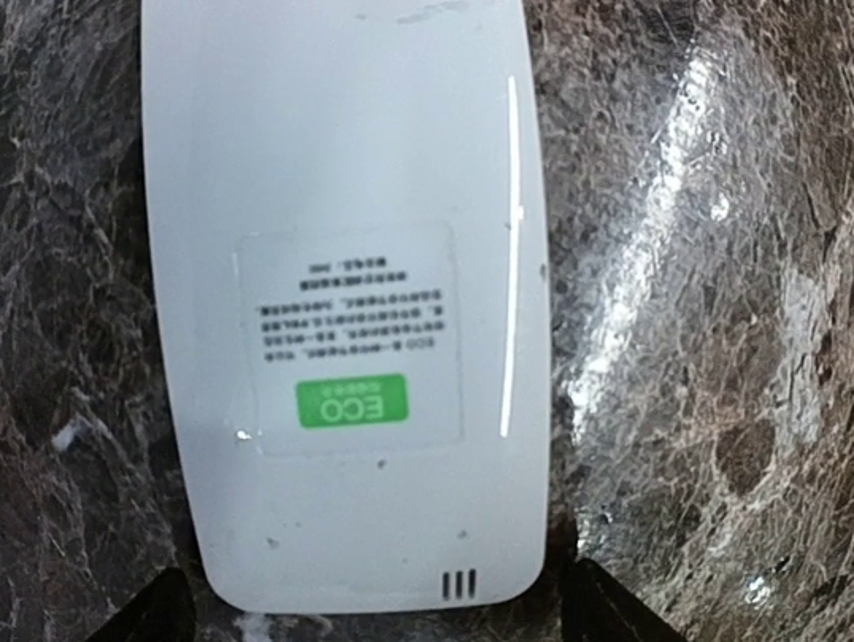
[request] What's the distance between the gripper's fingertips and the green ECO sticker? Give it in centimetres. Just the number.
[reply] 4.6
